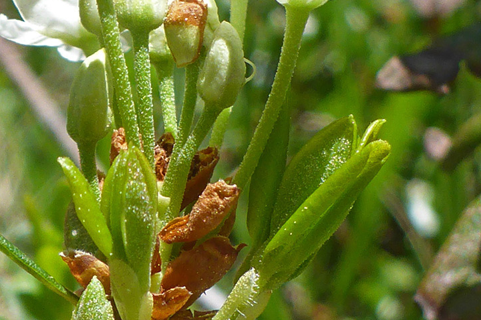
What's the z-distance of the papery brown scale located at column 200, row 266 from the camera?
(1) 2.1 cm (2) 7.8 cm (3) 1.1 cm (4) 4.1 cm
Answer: 2
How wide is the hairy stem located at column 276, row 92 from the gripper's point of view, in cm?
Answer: 0.1 cm.
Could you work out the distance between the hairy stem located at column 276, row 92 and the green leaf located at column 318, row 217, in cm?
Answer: 0.9 cm.
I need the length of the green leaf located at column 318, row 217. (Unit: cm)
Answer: 1.2 cm.
